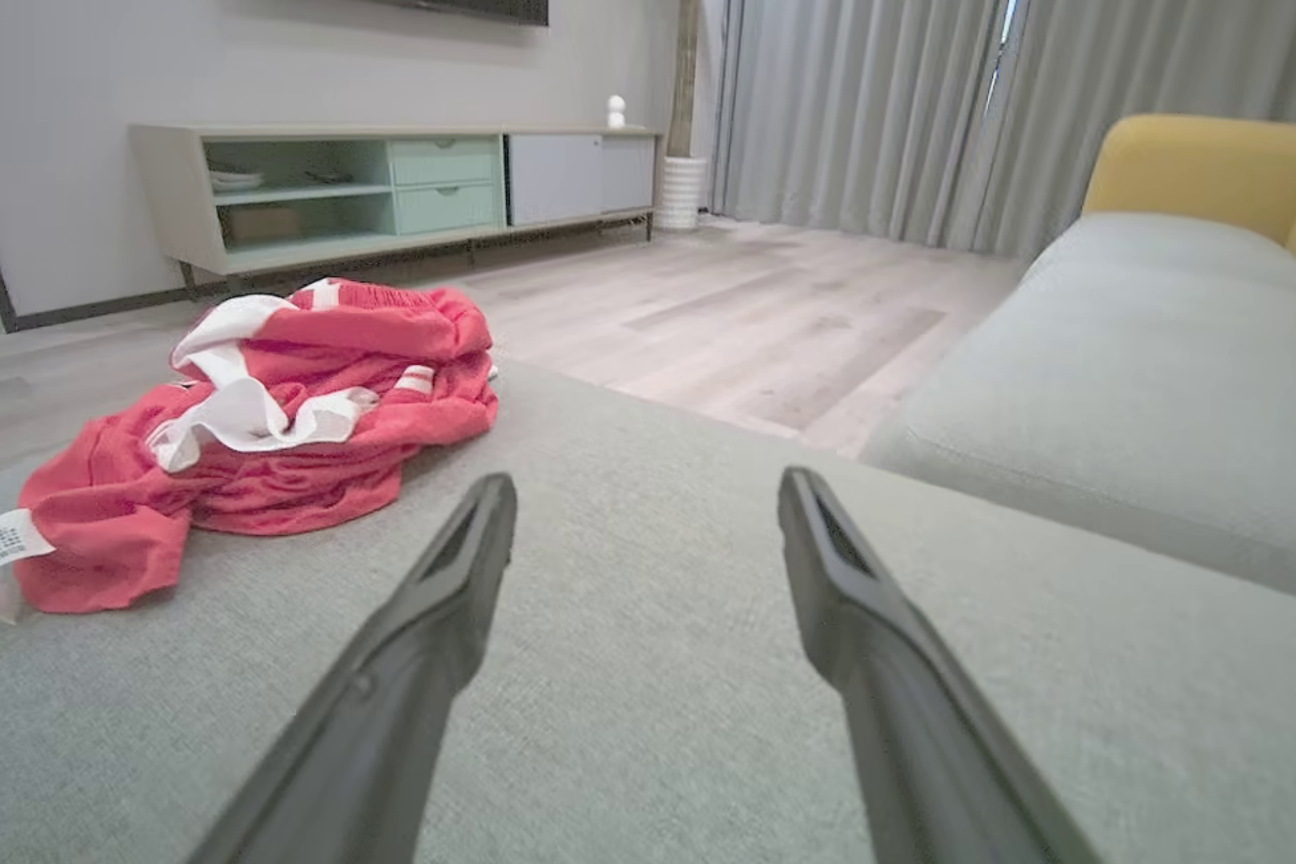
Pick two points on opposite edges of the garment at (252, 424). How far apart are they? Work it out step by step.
Actual size: about 26.9 cm
Edges: (29, 510), (489, 333)
Size in pixels = sqrt((489 - 29)^2 + (510 - 333)^2) = 493 px
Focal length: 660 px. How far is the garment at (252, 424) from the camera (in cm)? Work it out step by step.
Distance from the camera = focal length * actual size / size in pixels = 660 * 26.9 / 493 = 36.0 cm
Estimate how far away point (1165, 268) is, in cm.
117.9
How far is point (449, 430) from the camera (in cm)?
39.0
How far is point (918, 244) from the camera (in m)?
3.447
